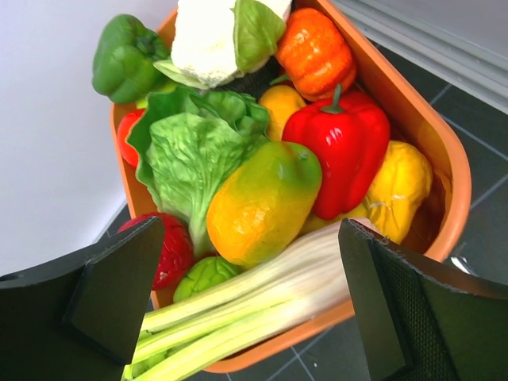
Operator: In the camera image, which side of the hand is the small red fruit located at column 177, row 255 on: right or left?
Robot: left
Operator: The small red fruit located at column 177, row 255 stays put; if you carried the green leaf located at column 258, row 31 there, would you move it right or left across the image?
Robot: left
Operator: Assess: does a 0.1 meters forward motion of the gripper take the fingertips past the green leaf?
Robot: no
